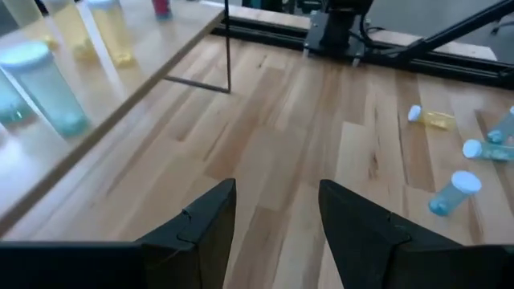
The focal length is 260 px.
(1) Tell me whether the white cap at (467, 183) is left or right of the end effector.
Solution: Right.
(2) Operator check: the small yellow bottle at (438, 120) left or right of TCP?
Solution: Right.
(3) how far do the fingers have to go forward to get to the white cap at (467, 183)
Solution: 0.152 meters.
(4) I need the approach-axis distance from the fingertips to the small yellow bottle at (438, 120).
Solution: 0.318 meters.
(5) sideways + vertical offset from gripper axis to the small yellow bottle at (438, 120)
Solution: 0.284 meters right, then 0.048 meters down.
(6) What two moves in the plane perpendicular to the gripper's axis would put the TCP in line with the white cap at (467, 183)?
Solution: 0.214 meters right, then 0.077 meters down.
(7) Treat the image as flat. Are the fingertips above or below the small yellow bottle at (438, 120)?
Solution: Below.
